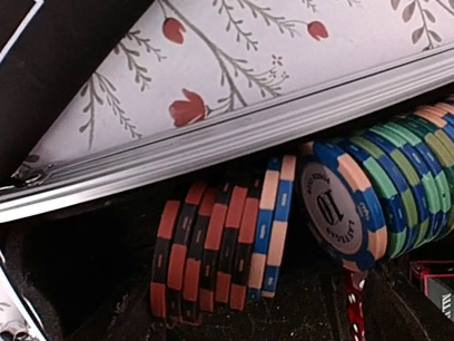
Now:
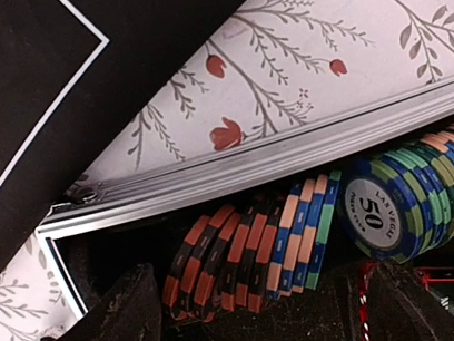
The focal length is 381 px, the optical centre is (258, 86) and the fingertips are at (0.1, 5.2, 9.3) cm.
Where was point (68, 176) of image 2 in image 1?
[11, 156]
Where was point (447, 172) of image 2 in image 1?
[446, 150]
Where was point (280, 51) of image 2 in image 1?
[249, 12]
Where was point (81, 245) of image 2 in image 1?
[19, 232]
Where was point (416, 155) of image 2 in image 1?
[407, 130]
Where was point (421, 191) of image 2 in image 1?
[413, 173]
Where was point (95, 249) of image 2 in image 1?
[32, 237]
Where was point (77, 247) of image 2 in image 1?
[14, 235]
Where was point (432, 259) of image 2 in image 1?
[432, 251]
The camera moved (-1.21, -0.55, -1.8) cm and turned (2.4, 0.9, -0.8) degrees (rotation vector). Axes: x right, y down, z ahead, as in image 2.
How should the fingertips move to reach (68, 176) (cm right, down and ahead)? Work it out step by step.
Same point in image 1: (11, 156)
Lens distortion: too large to triangulate
Depth ~ 10.5 cm
Right of the camera ~ -5.9 cm
Down from the camera ~ 2.8 cm
Offset = (right, down, depth) - fingertips = (-5.9, 2.8, 10.5) - (0.1, 5.2, 9.3) = (-6.0, -2.4, 1.2) cm
Between the fingers? no
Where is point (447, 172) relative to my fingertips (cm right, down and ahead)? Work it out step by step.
Same point in image 1: (446, 150)
Lens distortion: too large to triangulate
Depth ~ 10.6 cm
Right of the camera ~ 5.9 cm
Down from the camera ~ 2.6 cm
Offset = (right, down, depth) - fingertips = (5.9, 2.6, 10.6) - (0.1, 5.2, 9.3) = (5.8, -2.6, 1.3) cm
Between the fingers? no
